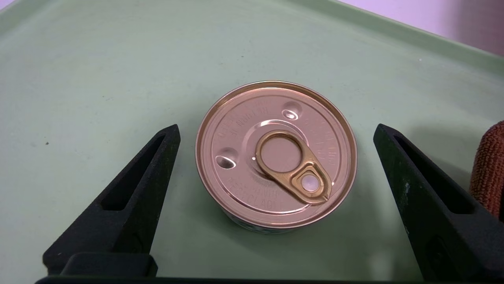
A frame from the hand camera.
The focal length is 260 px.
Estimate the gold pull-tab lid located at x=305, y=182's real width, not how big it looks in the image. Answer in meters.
0.020 m

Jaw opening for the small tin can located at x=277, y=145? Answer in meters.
0.066 m

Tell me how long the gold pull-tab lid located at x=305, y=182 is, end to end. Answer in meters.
0.035 m

